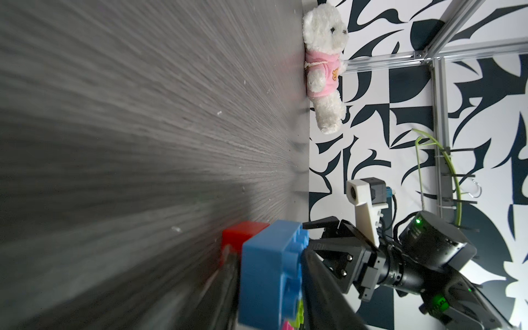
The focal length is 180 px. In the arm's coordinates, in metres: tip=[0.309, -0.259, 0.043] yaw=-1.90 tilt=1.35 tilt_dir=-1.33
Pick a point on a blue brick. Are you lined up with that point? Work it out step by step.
Blue brick: pixel (268, 286)
Where the gripper would land if lowered straight down: (222, 257)
Offset right in the picture: about -0.024 m, after correcting for the viewing angle (in raw pixels, the point is right of the landing spot)
Offset up in the picture: about 0.002 m
Picture right, in the arm's axes = (cos(yaw), sin(yaw)) = (cos(-1.90), sin(-1.90)) = (-0.323, -0.946)
Picture up, in the arm's axes = (-sin(yaw), cos(yaw)) = (0.946, -0.323)
Move = offset right * picture right + offset up * picture up = -0.024 * (-0.323, -0.946) + 0.002 * (0.946, -0.323) = (0.010, 0.022) m
Target = tip + move = (0.309, -0.259) + (0.010, 0.022) = (0.319, -0.237) m
Distance to move = sqrt(0.010^2 + 0.022^2) = 0.024 m
Lined up (within 0.02 m)? 0.024 >= 0.02, so no
